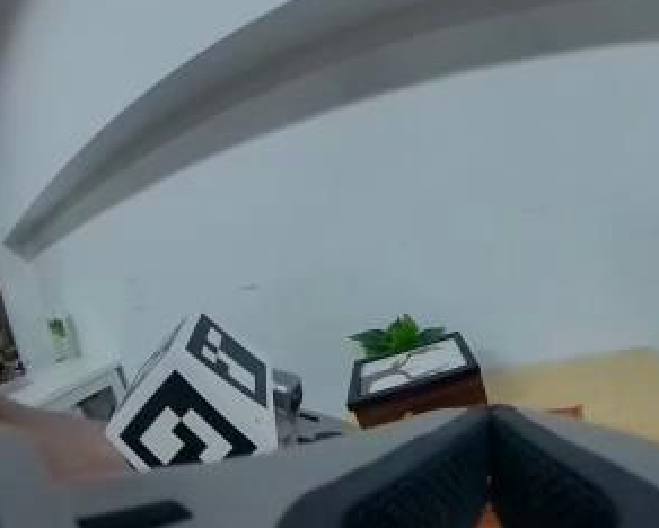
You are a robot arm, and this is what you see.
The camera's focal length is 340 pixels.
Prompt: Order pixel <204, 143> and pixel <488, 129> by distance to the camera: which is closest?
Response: Pixel <488, 129>.

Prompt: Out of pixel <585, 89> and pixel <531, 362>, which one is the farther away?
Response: Pixel <531, 362>.

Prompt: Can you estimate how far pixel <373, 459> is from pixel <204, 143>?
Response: 39.5 in.

